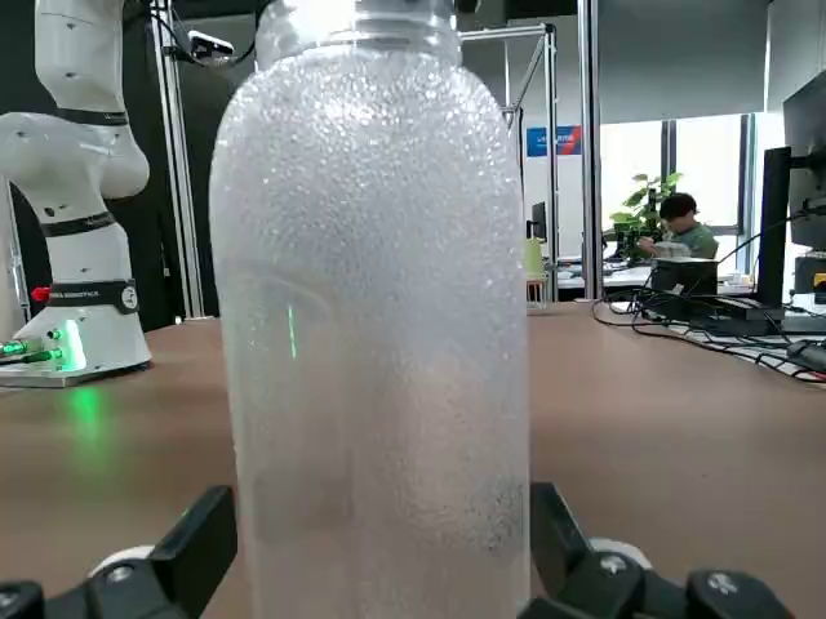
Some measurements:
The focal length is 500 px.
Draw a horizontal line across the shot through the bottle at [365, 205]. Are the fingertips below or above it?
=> below
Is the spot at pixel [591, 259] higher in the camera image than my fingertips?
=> yes
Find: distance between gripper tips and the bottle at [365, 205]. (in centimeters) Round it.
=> 9
